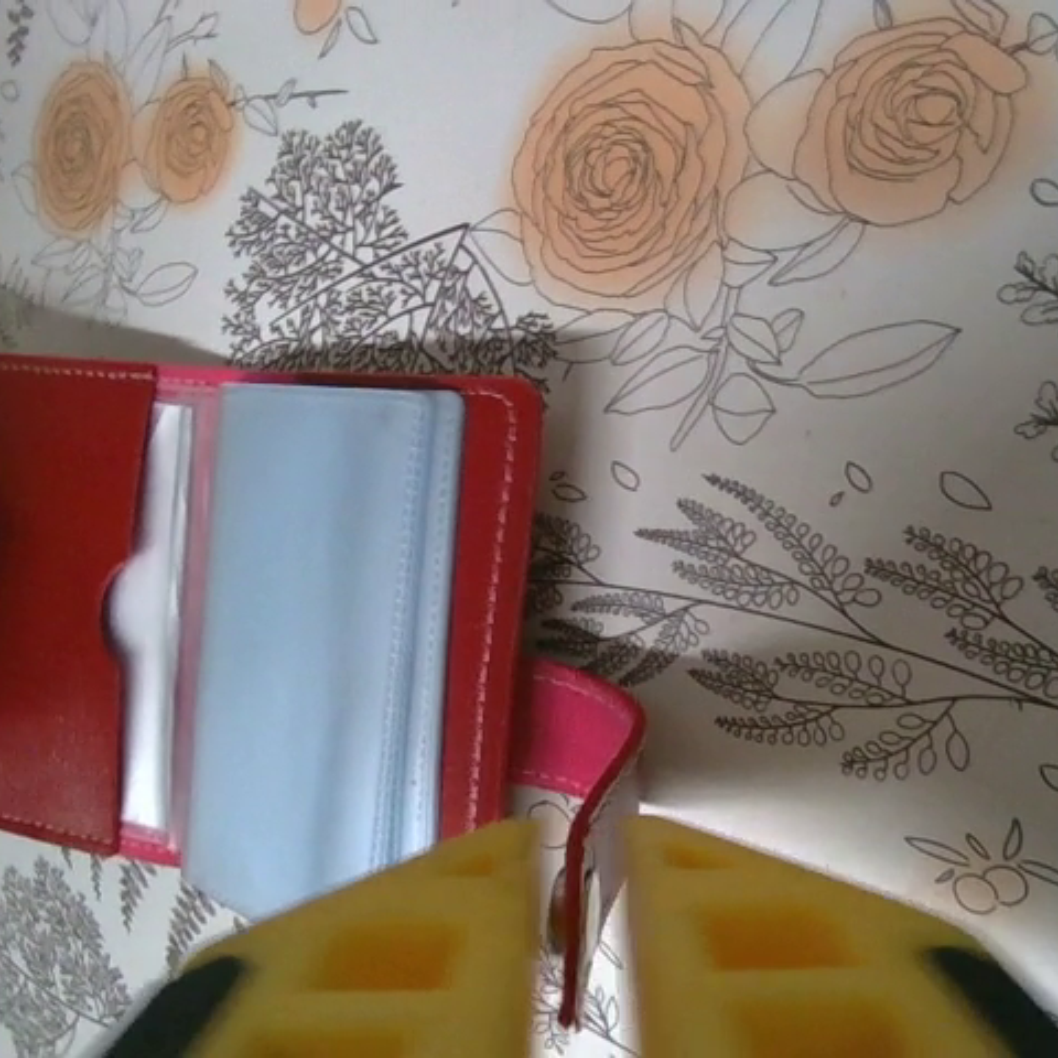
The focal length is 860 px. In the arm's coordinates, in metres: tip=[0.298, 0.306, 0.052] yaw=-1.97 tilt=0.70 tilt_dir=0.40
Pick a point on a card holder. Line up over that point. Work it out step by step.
Card holder: pixel (38, 640)
Spot straight below the gripper: (714, 777)
Gap right in the image ≈ -0.142 m
Gap up in the image ≈ 0.017 m
Image right, in the arm's axes = (cos(yaw), sin(yaw)) = (cos(-1.97), sin(-1.97)) = (-0.389, -0.921)
Image up, in the arm's axes = (-sin(yaw), cos(yaw)) = (0.921, -0.389)
Move = gap right · image right + gap up · image up = -0.142 · (-0.389, -0.921) + 0.017 · (0.921, -0.389) = (0.071, 0.124) m
Target = tip + move = (0.298, 0.306) + (0.071, 0.124) = (0.369, 0.430) m
Length of the move = √(0.071² + 0.124²) = 0.143 m
Already lined up (within 0.02 m)? 0.143 ≥ 0.02, so no
